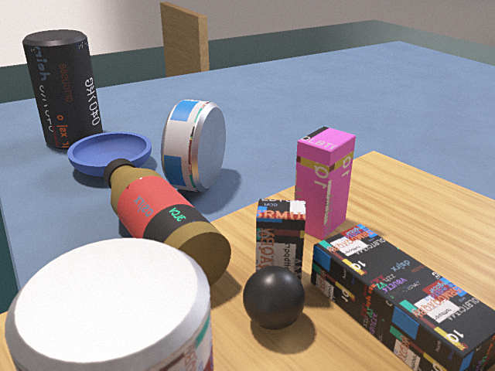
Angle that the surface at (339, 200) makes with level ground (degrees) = 90
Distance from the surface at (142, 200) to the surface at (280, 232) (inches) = 4.3
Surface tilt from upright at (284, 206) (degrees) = 90
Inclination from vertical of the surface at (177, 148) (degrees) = 21
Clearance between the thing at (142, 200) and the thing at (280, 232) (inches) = 0.7
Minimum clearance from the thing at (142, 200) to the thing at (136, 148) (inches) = 0.9
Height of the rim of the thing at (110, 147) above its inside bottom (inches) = 0.7
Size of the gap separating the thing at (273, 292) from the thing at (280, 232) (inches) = 0.4
